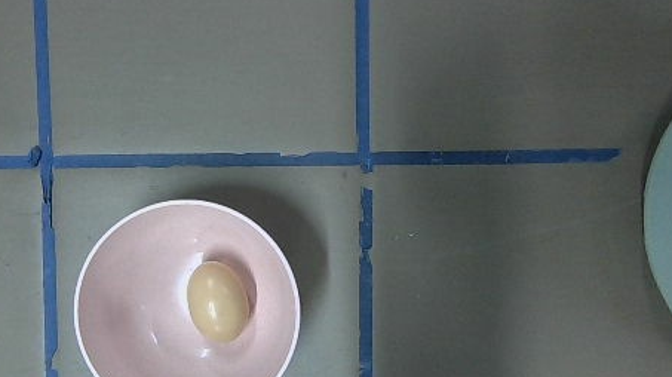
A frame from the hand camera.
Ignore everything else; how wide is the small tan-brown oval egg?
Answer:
1.6 inches
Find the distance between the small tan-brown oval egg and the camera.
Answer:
19.0 inches
